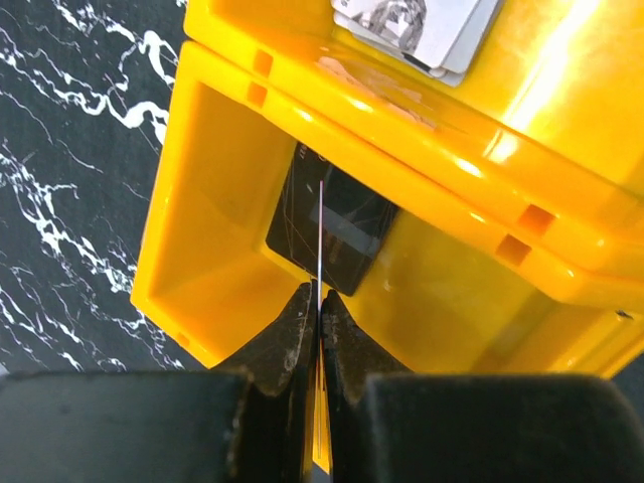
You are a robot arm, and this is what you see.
real distance the spot at pixel (x=302, y=57) to the spot at pixel (x=237, y=217):
4 inches.
the spot at pixel (x=280, y=82) z-depth:
5 inches.
the spot at pixel (x=73, y=115) distance to camera:
12 inches.
